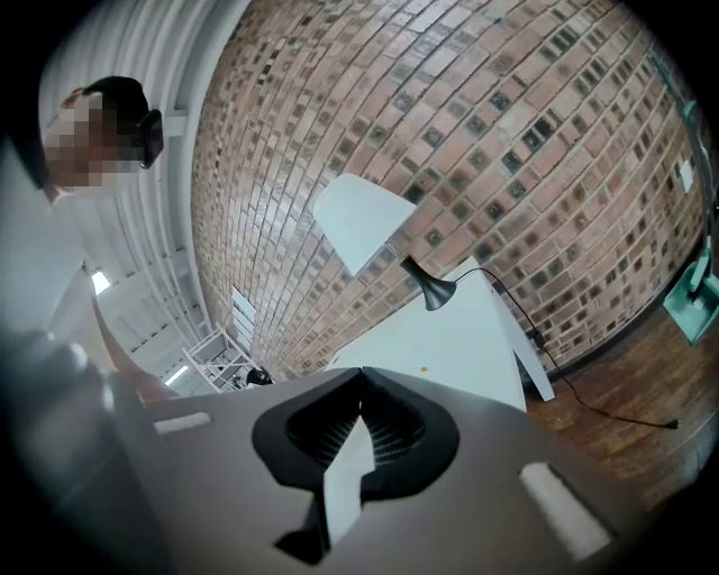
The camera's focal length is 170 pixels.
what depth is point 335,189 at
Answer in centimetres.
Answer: It's roughly 31.4 centimetres from the lens.
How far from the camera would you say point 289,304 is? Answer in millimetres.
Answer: Maybe 917 millimetres.
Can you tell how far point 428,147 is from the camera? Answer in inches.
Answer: It's about 13.3 inches away.
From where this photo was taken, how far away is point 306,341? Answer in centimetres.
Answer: The depth is 104.6 centimetres.
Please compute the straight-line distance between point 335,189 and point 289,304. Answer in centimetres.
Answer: That's roughly 76.5 centimetres.
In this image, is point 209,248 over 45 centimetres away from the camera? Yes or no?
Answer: Yes
